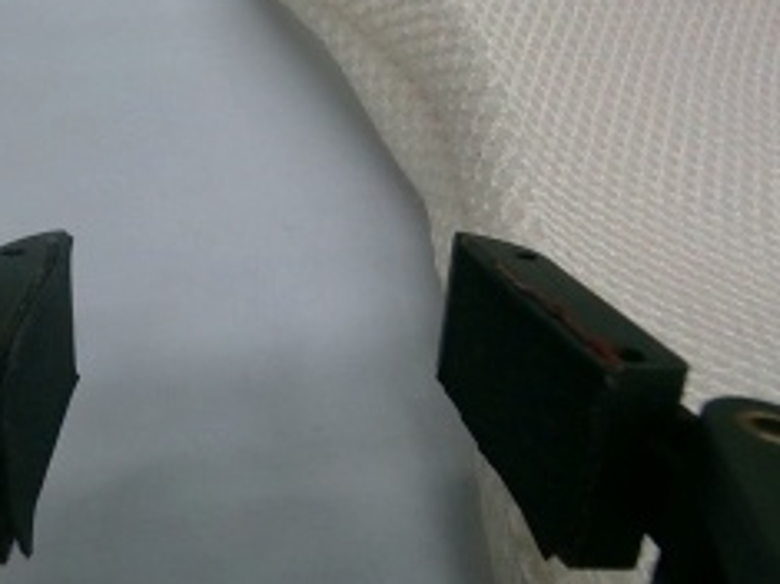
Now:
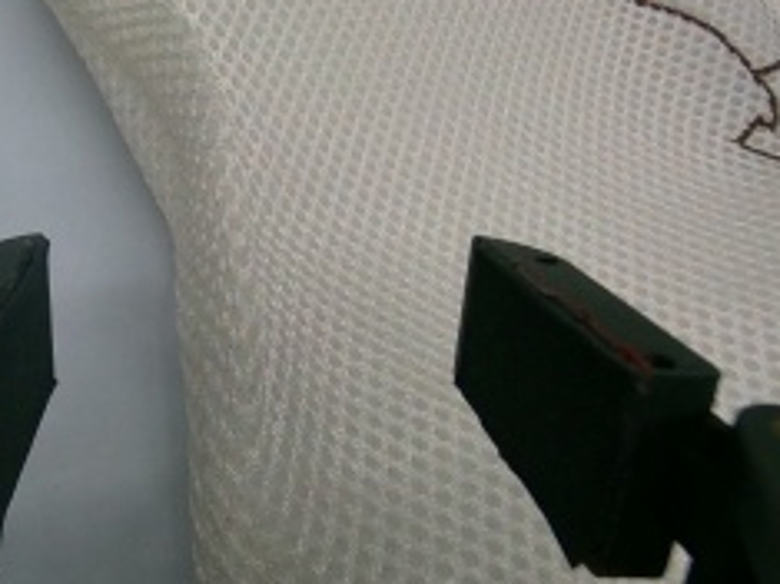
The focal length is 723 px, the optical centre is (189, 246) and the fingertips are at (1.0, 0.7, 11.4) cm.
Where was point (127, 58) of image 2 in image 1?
[377, 29]
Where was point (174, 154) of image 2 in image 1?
[435, 131]
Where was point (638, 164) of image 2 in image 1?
out of view
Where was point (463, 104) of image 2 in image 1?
[721, 93]
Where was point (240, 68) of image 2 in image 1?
[500, 41]
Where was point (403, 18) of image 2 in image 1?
[653, 1]
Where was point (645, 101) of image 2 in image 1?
out of view
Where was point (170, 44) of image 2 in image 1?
[426, 13]
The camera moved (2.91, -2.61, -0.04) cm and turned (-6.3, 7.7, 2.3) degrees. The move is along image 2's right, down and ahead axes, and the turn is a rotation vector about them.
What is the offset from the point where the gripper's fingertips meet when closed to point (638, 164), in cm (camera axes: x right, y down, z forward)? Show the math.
Same point in image 1: out of view, so can't triangulate
Estimated depth: about 18.7 cm
Right of the camera = (x - centre x) * depth / focal length = (638 - 189) * 18.7 / 723 = 11.6 cm
Down from the camera = (y - centre y) * depth / focal length = (164 - 246) * 18.7 / 723 = -2.1 cm
From the fingertips = (right, down, depth) - fingertips = (11.6, -2.1, 18.7) - (1.0, 0.7, 11.4) = (10.6, -2.8, 7.3) cm
Is that point where the fingertips would close? no
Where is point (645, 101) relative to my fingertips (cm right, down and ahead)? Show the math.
Same point in image 1: out of view, so can't triangulate
Estimated depth: about 19.4 cm
Right of the camera: about 12.4 cm
Down from the camera: about -3.9 cm
From the fingertips = (right, down, depth) - fingertips = (12.4, -3.9, 19.4) - (1.0, 0.7, 11.4) = (11.4, -4.6, 8.0) cm
Is that point where the fingertips would close? no
